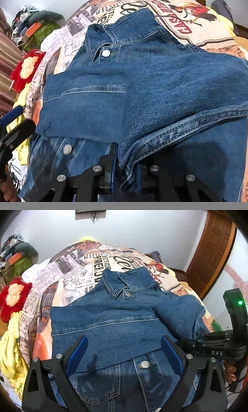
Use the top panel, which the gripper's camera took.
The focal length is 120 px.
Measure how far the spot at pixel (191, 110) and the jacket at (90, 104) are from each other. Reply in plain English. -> About 0.162 meters, straight-line.
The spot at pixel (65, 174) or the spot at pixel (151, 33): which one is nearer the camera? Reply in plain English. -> the spot at pixel (65, 174)
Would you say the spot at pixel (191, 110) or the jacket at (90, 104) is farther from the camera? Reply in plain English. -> I think the jacket at (90, 104).
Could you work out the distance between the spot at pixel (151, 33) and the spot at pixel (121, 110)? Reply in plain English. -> They're about 0.167 meters apart.
